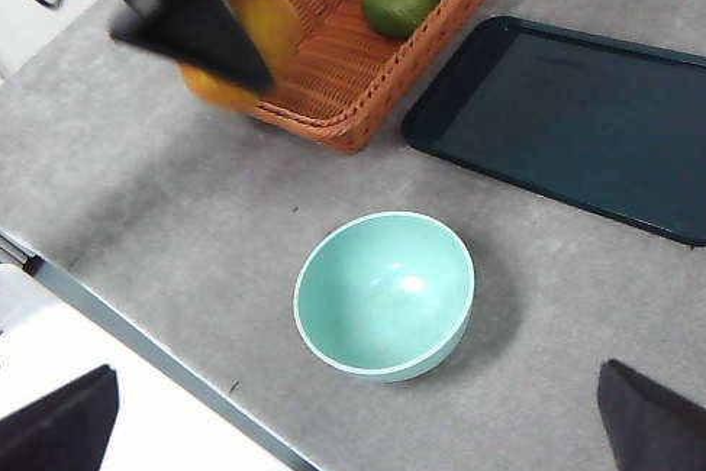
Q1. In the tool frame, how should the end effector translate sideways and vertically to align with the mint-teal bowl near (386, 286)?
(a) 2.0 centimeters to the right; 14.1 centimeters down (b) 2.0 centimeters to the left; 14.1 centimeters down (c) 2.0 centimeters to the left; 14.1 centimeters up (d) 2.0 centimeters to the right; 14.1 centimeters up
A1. a

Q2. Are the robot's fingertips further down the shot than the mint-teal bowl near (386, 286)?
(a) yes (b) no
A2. a

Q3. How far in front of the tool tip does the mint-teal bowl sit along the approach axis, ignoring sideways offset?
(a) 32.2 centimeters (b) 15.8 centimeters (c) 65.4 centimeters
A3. a

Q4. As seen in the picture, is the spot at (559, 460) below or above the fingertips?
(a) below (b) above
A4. a

